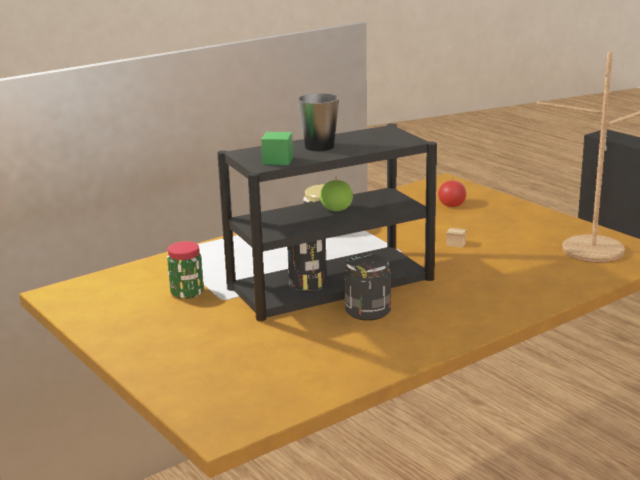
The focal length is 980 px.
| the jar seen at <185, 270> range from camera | 1.86 m |
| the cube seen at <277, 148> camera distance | 1.72 m |
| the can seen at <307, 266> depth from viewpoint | 1.84 m |
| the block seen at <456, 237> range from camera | 2.09 m |
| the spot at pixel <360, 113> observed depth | 2.77 m |
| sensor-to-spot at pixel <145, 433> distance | 2.64 m |
